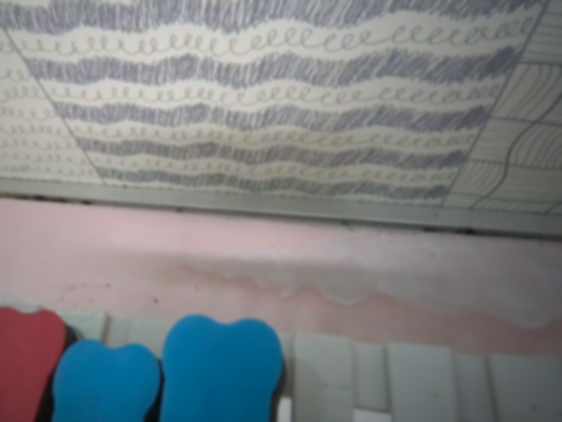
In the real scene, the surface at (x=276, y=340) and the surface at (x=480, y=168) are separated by 37.3 cm, point to point.
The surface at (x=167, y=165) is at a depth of 49.3 cm.
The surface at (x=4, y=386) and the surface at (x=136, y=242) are 36.9 cm apart.
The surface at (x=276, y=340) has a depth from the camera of 13.8 cm.
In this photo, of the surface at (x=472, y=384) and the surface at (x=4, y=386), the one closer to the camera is the surface at (x=4, y=386).
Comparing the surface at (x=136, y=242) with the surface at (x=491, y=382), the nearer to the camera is the surface at (x=491, y=382).
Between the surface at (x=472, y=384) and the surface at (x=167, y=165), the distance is 40.7 cm.
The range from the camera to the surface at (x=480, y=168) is 45.2 cm.
